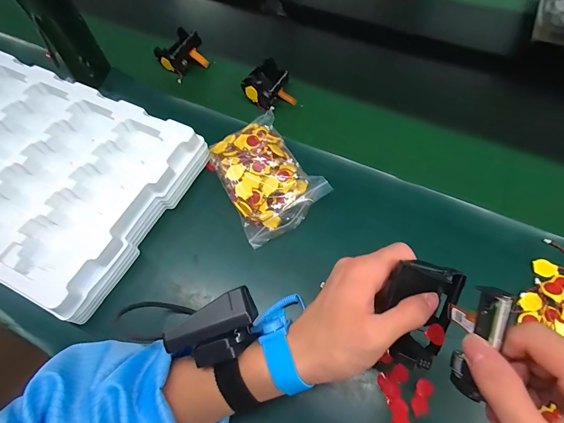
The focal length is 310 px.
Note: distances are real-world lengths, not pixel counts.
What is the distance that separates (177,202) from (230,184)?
7.6cm

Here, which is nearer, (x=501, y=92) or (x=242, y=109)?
(x=242, y=109)

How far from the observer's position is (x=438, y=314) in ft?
0.771

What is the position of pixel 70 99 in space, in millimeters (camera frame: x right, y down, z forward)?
(-271, -143, 413)

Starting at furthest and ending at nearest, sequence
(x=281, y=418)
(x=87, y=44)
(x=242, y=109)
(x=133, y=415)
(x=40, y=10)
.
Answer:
1. (x=242, y=109)
2. (x=87, y=44)
3. (x=40, y=10)
4. (x=281, y=418)
5. (x=133, y=415)

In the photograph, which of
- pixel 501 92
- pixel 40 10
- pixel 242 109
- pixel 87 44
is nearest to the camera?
pixel 40 10

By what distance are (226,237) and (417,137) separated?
23.90 inches

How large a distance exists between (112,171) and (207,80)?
0.834 ft

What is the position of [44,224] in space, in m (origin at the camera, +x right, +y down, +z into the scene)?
(-0.260, 0.014, 0.349)

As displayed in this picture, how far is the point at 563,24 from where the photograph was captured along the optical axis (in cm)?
46.6

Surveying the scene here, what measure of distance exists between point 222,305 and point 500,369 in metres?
0.184

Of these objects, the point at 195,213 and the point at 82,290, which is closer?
the point at 82,290

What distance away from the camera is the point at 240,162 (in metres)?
0.380

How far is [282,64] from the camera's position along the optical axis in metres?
0.731

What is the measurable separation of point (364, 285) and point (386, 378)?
0.140 m

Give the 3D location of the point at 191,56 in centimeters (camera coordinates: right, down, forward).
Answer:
(-14.6, -25.2, 51.6)

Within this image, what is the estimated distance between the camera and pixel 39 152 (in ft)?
1.261

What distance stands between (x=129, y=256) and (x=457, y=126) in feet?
2.504

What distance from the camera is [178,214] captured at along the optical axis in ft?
1.297

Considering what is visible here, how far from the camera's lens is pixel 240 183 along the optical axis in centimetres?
36.8

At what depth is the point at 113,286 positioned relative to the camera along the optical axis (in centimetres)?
34.8

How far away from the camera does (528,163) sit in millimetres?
667

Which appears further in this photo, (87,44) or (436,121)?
(436,121)
